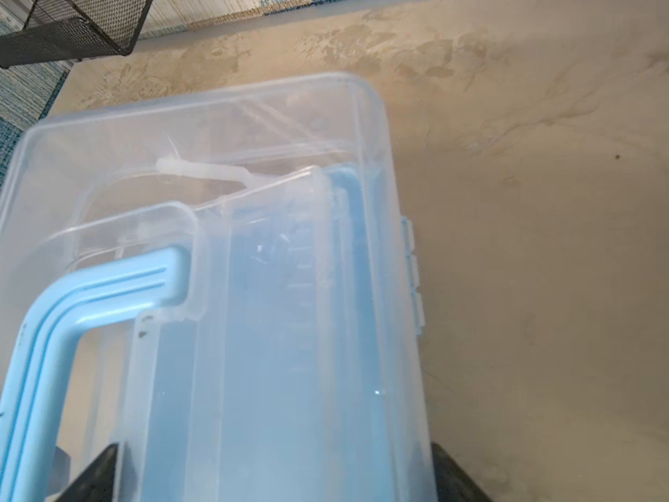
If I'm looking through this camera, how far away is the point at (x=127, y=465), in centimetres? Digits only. 9.8
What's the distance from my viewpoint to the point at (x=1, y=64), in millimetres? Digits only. 441
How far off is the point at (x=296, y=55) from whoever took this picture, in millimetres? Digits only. 343
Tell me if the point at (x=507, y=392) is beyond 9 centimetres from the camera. Yes.
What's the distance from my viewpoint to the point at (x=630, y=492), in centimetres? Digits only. 16.9
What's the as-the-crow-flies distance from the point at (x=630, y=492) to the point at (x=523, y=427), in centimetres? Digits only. 3.9
